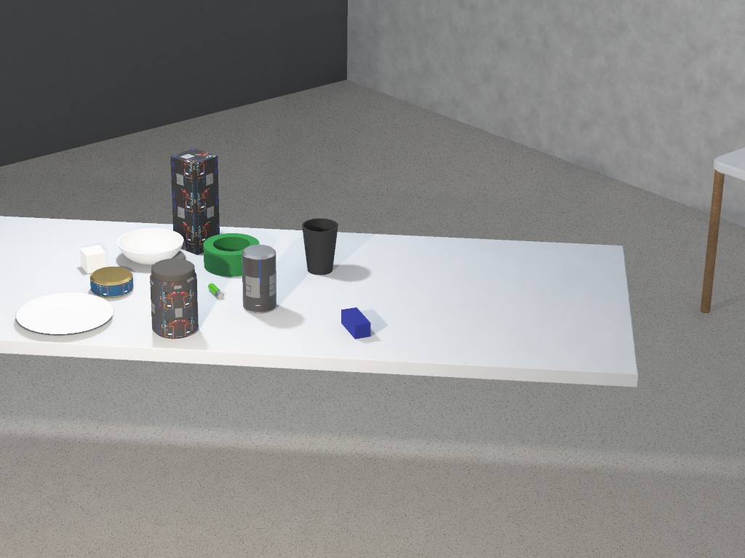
Give your best guess for how wide the box at pixel (195, 197) is. Reply in plain English.
The real-world width of the box at pixel (195, 197) is close to 0.3 feet.
In the real world, how long is the box at pixel (195, 197)? Reply in plain English.
Along its longest axis, the box at pixel (195, 197) measures 0.7 feet.
The battery is how far from the camera? Reply in plain English.
The image puts the battery at a depth of 11.1 feet.
How far off is the box at pixel (195, 197) from whoever took this picture? Reply in plain English.
Measured from the camera, the box at pixel (195, 197) is 11.6 feet away.
